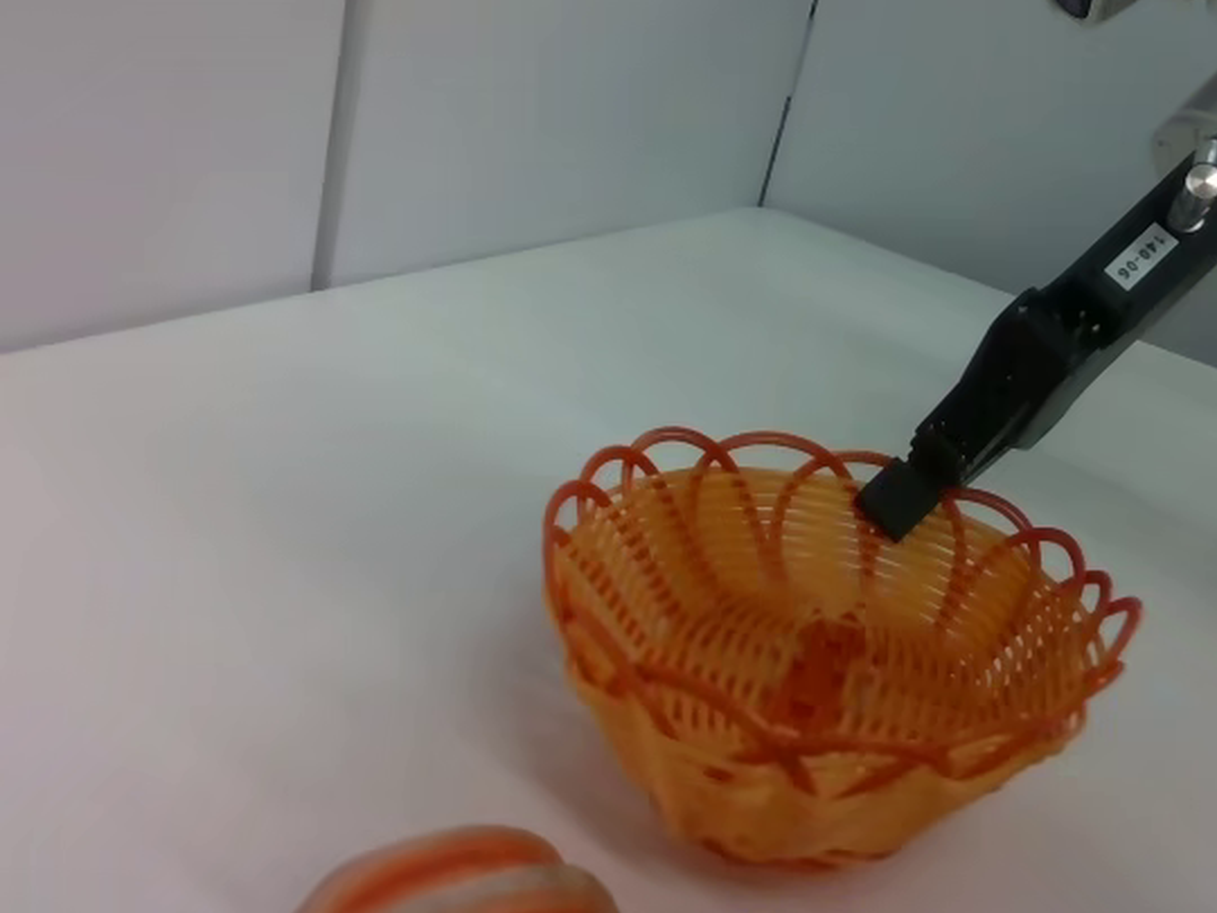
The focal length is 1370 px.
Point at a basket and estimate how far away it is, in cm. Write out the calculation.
Pixel: (679, 745)
Edges: (543, 559), (1058, 751)
Span in the image = sqrt((1058 - 543)^2 + (751 - 559)^2) = 550 px
True span: about 12.1 cm
Depth = focal length * true span / span in the image = 1370 * 12.1 / 550 = 30.1 cm
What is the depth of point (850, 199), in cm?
88.9
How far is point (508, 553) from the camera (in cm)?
40.5
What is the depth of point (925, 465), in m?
0.372
